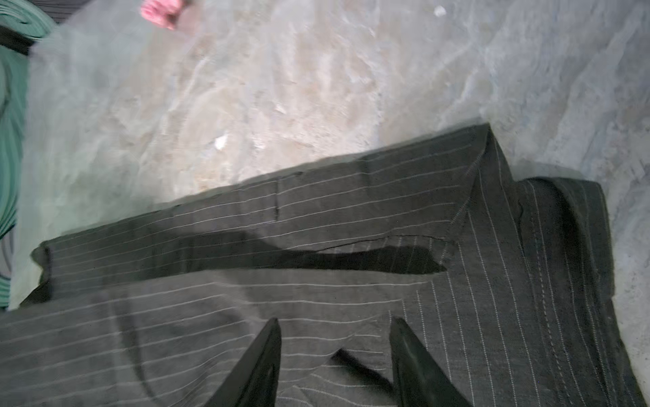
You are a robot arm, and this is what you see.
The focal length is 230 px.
What's the depth to the point at (x=429, y=162)?
A: 6.6 in
B: 1.7 in
C: 3.3 in
A
Identify whichever of the point at (x=464, y=296) and the point at (x=194, y=130) lies farther from the camera.
A: the point at (x=464, y=296)
B: the point at (x=194, y=130)
B
What is the distance between the camera and the point at (x=256, y=298)?
A: 27.5 in
B: 14.2 in
C: 53.5 in
D: 7.3 in
D
the depth at the point at (x=395, y=249)?
A: 55.9 in
B: 28.2 in
C: 14.2 in
D: 7.2 in
D
